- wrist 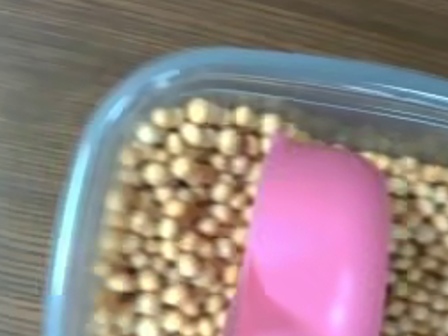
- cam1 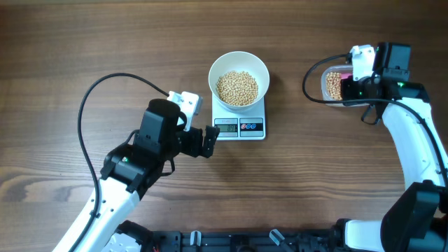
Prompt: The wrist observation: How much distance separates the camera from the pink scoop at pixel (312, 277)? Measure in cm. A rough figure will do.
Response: Around 15 centimeters.

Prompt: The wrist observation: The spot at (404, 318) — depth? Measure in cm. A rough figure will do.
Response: Around 19 centimeters.

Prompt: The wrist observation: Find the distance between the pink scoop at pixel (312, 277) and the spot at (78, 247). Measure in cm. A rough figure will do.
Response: Around 6 centimeters.

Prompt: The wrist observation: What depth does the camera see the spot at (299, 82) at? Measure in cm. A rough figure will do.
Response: Around 16 centimeters.

